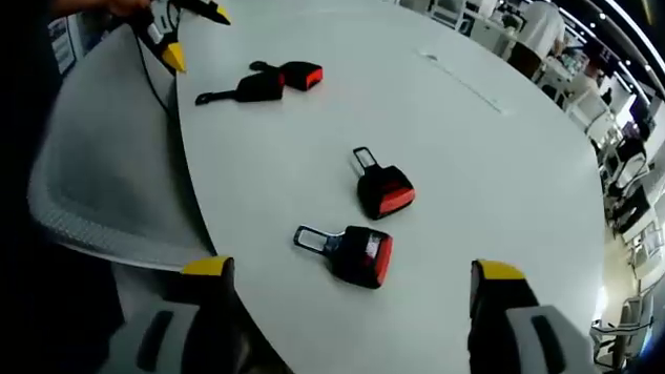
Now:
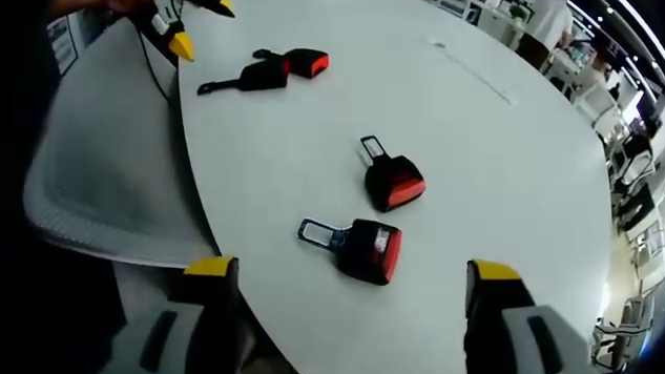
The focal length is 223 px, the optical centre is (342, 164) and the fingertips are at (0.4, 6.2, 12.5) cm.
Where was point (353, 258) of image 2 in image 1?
[346, 263]
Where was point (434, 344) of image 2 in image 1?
[430, 347]
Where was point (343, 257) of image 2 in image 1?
[336, 262]
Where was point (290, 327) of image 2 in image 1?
[286, 330]
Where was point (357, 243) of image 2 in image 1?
[350, 248]
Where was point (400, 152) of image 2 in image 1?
[391, 163]
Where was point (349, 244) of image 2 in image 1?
[342, 249]
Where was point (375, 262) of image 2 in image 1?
[367, 266]
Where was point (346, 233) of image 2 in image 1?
[339, 239]
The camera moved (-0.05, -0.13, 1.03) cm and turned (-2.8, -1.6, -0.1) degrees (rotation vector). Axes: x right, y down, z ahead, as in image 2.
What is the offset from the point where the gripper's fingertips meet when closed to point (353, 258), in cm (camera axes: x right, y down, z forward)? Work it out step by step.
Same point in image 1: (346, 263)
Lens distortion: small
With the camera's turn undone = (346, 263) rotated by (2.8, 1.6, 0.1) degrees = (352, 250)
Disparity in y = 250 - 258 = -8 px, too small to triangulate
Depth ≈ 16.8 cm
Right of the camera ≈ 0.9 cm
Down from the camera ≈ 7.6 cm
From the fingertips = (right, down, depth) - fingertips = (0.9, 7.6, 16.8) - (0.4, 6.2, 12.5) = (0.5, 1.4, 4.3) cm
Would closing now pinch that exact spot? no
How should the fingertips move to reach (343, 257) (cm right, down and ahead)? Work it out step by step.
Same point in image 1: (336, 262)
Lens distortion: small
With the camera's turn undone = (336, 262) rotated by (2.8, 1.6, 0.1) degrees = (342, 249)
Disparity in y = 249 - 257 = -8 px, too small to triangulate
Depth ≈ 17.6 cm
Right of the camera ≈ 0.1 cm
Down from the camera ≈ 7.9 cm
From the fingertips = (right, down, depth) - fingertips = (0.1, 7.9, 17.6) - (0.4, 6.2, 12.5) = (-0.3, 1.7, 5.1) cm
Would closing now pinch that exact spot? no
